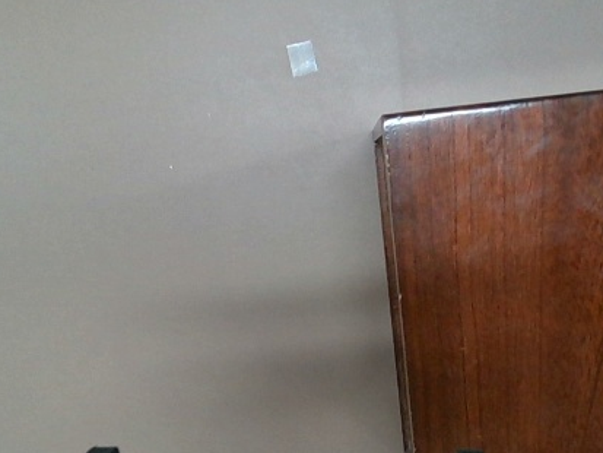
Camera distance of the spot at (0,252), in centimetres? Maybe 59.2 centimetres.
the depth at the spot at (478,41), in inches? The spot at (478,41) sits about 20.8 inches away.
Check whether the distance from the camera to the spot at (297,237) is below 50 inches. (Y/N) Y
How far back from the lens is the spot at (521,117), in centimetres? Roughly 33.5 centimetres from the viewpoint.
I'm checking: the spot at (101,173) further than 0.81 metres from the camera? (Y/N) N
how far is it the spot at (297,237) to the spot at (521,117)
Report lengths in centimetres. roughly 27.8 centimetres
